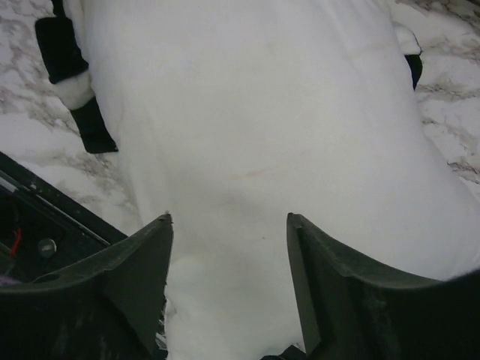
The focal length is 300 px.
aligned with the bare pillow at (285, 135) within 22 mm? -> nope
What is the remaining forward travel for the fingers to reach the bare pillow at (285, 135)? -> 8 cm
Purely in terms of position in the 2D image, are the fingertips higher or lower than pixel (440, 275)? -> higher
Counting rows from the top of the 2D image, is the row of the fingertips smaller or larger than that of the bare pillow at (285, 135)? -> larger
